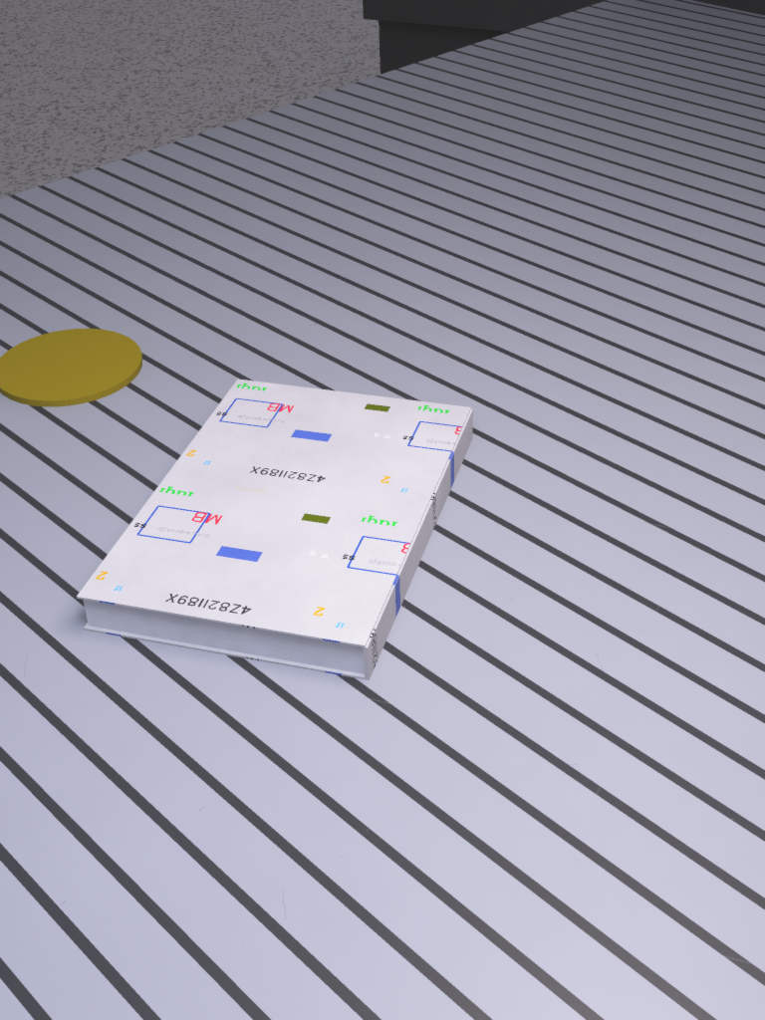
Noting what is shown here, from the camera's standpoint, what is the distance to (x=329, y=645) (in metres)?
0.544

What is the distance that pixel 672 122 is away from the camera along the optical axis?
1.073 metres

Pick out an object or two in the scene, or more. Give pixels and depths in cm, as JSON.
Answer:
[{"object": "coaster", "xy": [69, 368], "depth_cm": 76.2}]

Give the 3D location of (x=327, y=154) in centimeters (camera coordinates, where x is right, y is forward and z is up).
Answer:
(-4.4, 103.8, 28.1)

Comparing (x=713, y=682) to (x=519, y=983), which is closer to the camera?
(x=519, y=983)

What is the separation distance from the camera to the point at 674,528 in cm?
62.4

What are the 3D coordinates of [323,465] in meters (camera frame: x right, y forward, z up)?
(-0.029, 0.643, 0.022)

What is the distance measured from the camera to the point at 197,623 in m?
0.558

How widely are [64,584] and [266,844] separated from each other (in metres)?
0.186

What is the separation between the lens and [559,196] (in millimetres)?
955

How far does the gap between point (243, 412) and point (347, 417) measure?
5.5 cm

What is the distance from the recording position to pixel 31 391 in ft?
2.431

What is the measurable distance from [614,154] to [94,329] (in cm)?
44.9

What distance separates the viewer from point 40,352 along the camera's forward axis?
779 millimetres

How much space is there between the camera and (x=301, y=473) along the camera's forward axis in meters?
0.638

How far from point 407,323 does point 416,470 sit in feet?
0.626

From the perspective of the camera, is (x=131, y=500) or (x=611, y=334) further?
(x=611, y=334)

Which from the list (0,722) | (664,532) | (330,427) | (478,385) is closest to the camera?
(0,722)
